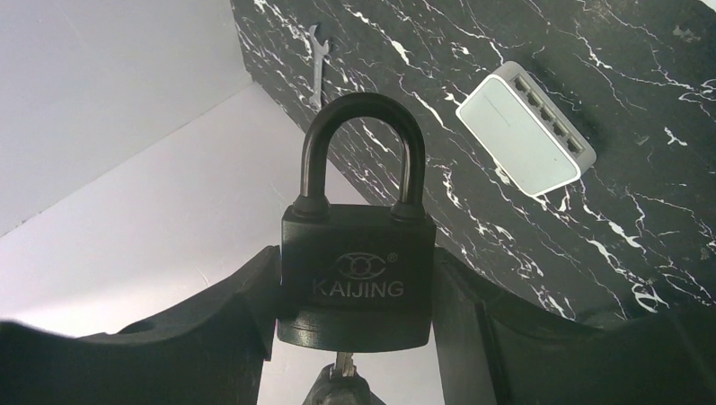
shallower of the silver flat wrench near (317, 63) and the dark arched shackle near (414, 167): dark arched shackle
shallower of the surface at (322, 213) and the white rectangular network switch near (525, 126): surface at (322, 213)
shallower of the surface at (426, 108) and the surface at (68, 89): surface at (426, 108)
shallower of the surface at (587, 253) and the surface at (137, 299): surface at (587, 253)
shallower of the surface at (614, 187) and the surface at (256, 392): surface at (256, 392)
